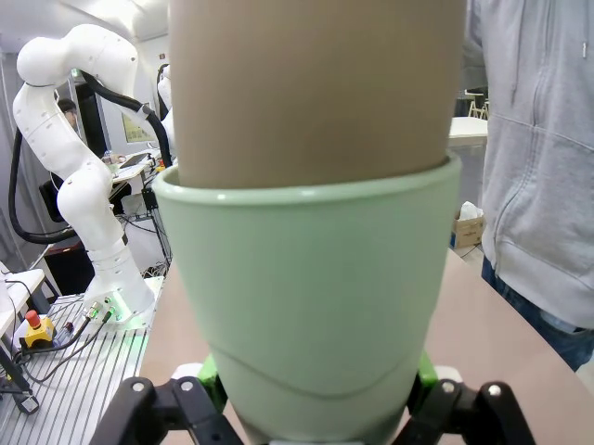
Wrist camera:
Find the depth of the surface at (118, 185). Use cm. 226.0 cm.
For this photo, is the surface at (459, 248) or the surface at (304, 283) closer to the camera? The surface at (304, 283).
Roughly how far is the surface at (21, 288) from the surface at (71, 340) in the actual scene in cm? 32.7 cm.
